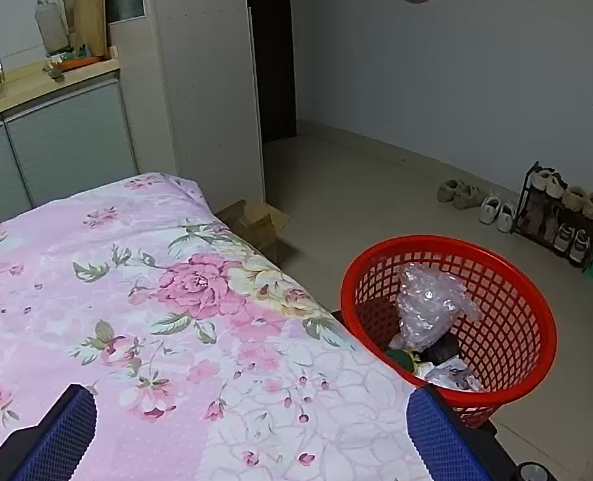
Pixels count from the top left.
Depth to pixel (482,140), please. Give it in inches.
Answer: about 71 in
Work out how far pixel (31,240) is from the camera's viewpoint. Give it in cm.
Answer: about 39 cm
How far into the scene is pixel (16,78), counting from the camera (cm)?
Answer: about 119 cm
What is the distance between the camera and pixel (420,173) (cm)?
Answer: about 211 cm
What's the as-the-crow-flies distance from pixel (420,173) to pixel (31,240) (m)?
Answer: about 2.02 m
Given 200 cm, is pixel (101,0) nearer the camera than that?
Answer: yes
